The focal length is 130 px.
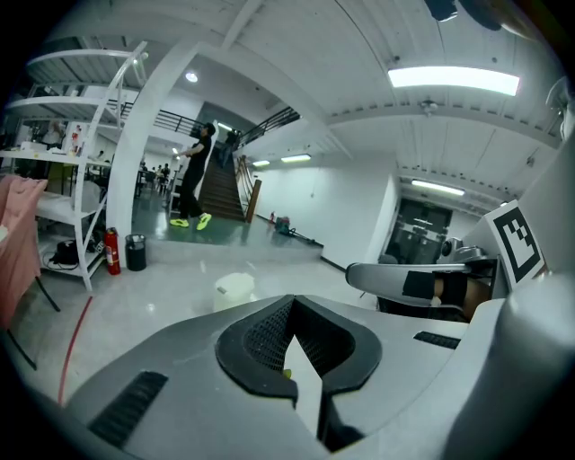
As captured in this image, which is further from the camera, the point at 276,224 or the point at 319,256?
the point at 276,224

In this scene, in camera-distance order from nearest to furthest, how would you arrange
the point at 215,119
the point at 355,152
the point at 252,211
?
the point at 355,152
the point at 252,211
the point at 215,119

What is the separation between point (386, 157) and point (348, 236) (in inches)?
77.21

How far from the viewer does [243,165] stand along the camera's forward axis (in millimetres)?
4887

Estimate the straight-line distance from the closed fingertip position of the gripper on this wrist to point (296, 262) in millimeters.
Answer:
2656

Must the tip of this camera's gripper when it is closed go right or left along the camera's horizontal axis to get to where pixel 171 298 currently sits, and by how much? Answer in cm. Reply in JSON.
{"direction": "left", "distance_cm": 104.8}

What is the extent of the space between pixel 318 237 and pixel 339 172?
1.780 meters

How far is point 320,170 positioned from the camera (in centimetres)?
366.4

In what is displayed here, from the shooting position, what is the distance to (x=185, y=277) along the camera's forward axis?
4.001 ft

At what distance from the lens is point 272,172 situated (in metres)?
5.400

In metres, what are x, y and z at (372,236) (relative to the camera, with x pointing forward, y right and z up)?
(2.540, 1.673, -0.167)

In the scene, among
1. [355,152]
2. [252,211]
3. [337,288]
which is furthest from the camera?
[252,211]

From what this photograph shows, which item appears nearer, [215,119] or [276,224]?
[276,224]

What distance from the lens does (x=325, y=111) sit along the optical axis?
1.940 meters

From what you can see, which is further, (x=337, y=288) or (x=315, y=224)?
(x=315, y=224)

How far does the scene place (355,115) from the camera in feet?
5.543

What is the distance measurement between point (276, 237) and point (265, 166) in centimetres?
421.1

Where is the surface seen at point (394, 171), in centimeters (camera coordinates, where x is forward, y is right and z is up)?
(256.0, 241.3, 133.4)

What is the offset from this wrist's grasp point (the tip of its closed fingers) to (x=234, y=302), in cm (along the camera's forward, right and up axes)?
(66.8, -36.7, -42.3)

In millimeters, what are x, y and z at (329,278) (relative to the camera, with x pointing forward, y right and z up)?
(2338, 702, -918)

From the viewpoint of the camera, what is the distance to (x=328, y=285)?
2093mm

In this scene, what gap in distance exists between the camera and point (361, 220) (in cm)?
272.5

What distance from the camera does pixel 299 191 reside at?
4179 mm

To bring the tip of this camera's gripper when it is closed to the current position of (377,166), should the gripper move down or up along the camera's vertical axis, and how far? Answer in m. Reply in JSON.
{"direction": "up", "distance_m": 1.409}

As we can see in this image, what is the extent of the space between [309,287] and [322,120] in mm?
2753

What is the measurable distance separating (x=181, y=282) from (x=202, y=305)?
1.292ft

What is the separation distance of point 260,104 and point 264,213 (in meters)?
6.115
